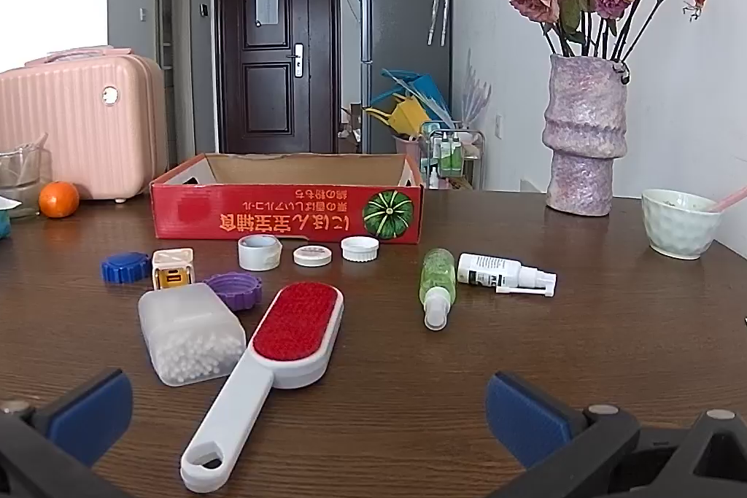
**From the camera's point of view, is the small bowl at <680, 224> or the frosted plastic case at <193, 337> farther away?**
The small bowl

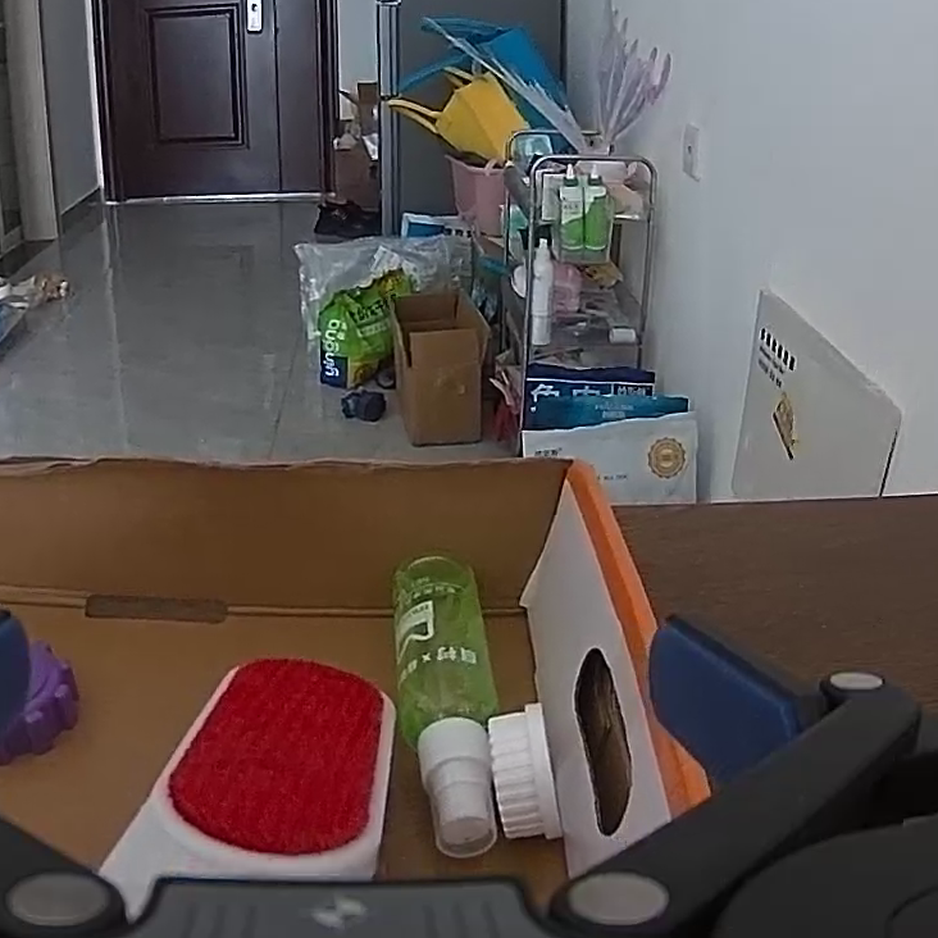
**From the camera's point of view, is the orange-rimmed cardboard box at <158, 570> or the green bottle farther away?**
The orange-rimmed cardboard box

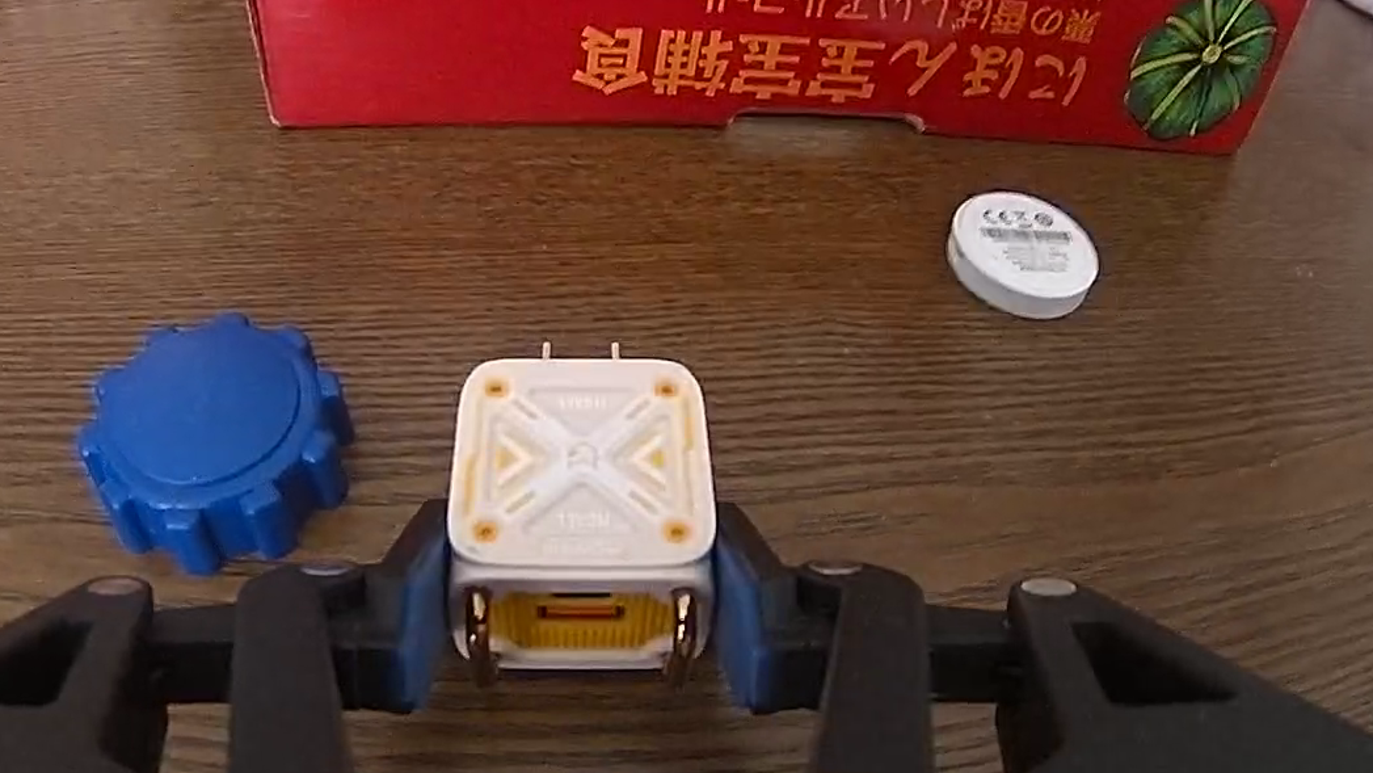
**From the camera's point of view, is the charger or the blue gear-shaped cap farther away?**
The blue gear-shaped cap

